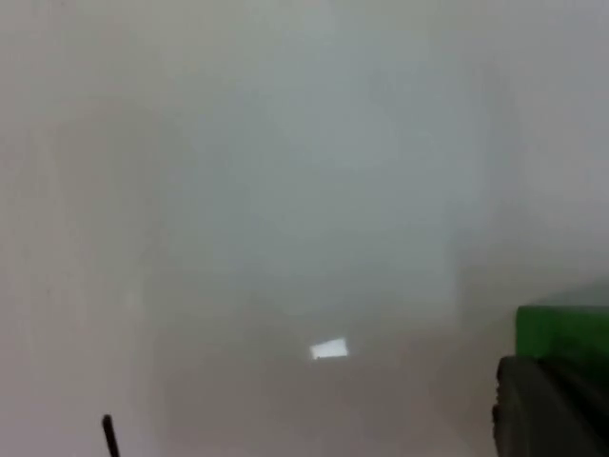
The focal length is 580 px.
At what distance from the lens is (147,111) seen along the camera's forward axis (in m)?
0.132

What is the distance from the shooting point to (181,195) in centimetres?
13.1

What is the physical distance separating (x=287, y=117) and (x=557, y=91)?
0.076 m

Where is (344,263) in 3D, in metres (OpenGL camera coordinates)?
(0.009, -0.006, -0.139)

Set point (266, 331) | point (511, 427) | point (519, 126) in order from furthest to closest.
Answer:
point (519, 126) → point (266, 331) → point (511, 427)

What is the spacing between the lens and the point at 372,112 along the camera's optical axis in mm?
145

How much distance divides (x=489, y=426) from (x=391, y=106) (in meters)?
0.082

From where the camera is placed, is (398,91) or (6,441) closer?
(6,441)

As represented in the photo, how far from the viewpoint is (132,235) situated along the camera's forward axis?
12.8cm

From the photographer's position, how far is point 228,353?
0.130 m

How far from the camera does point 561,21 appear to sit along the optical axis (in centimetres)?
16.2

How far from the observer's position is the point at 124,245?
0.127 m

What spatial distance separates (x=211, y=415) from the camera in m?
0.128

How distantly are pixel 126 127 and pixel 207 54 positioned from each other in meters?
0.026

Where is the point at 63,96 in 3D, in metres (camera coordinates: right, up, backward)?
(-0.053, 0.031, -0.127)

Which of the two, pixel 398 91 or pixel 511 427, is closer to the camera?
pixel 511 427

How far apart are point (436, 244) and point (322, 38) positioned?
2.29 inches
